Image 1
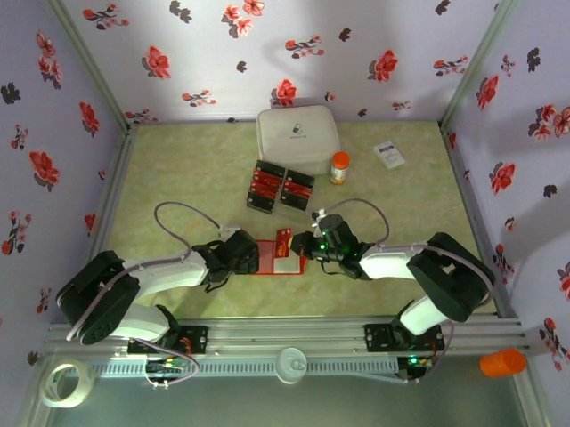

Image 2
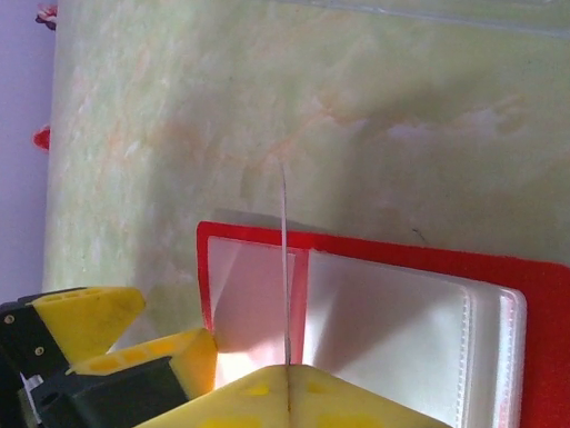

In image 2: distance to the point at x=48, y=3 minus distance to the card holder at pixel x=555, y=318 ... 0.52 m
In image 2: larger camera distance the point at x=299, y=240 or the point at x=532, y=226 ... The point at x=299, y=240
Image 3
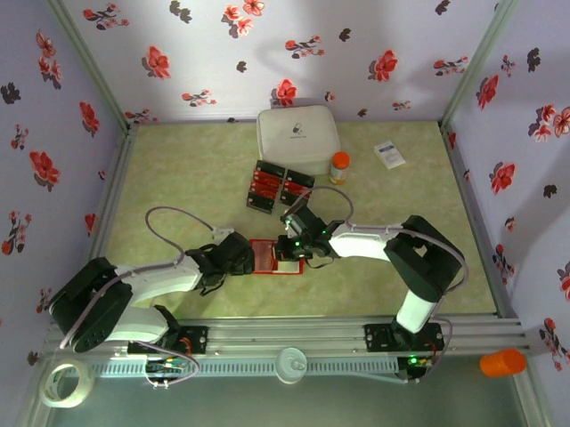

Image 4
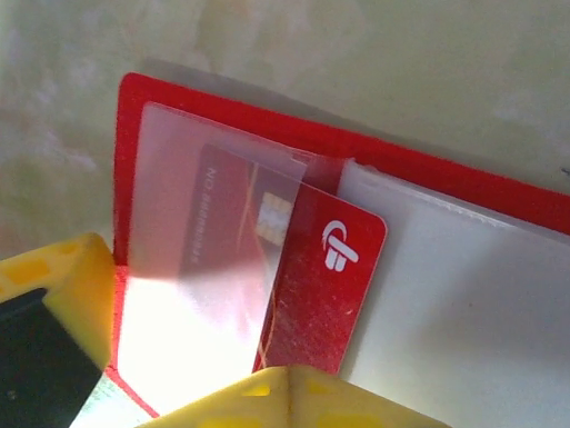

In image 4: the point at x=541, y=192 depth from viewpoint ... 0.08 m
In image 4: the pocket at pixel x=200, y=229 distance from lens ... 0.12 m
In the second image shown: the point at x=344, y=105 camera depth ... 0.15 m
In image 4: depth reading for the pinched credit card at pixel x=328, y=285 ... 0.10 m
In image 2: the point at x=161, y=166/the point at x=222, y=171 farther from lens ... The point at x=161, y=166
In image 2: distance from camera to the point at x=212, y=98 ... 0.23 m
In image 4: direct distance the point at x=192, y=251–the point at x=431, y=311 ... 0.07 m
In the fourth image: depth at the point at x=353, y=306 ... 0.10 m
